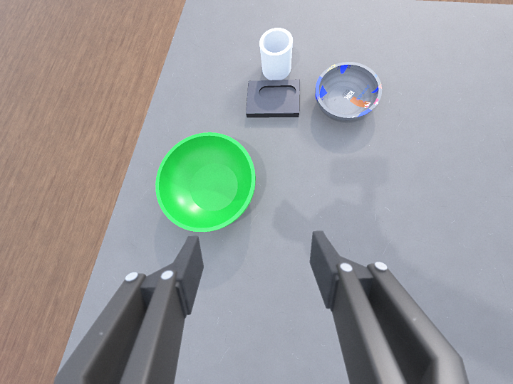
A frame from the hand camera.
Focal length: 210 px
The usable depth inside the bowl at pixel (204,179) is 4.1 centimetres.
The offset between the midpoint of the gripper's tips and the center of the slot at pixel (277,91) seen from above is 23.2 centimetres.
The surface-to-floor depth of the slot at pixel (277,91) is 0.4 centimetres.
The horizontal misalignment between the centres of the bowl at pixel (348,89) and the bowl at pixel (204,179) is 24.4 centimetres.
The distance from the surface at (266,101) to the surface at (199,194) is 18.1 centimetres.
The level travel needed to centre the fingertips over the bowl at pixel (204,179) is 11.8 centimetres.
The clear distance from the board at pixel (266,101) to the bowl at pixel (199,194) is 6.1 centimetres.
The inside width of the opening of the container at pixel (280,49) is 3.9 centimetres.
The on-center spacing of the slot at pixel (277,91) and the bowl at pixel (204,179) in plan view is 18.1 centimetres.
